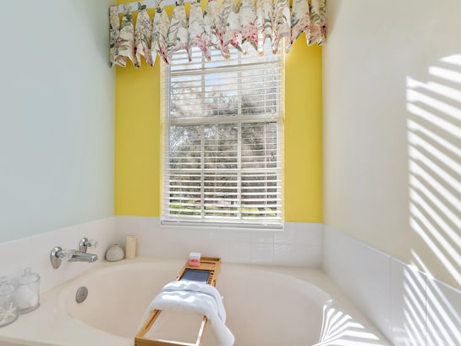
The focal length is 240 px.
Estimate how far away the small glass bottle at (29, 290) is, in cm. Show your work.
Edges: (28, 267), (28, 312)
Real span ≈ 21.1 cm
Span in the image = 312 - 267 = 45 px
Distance = focal length * real span / span in the image = 240 * 21.1 / 45 = 112.5 cm
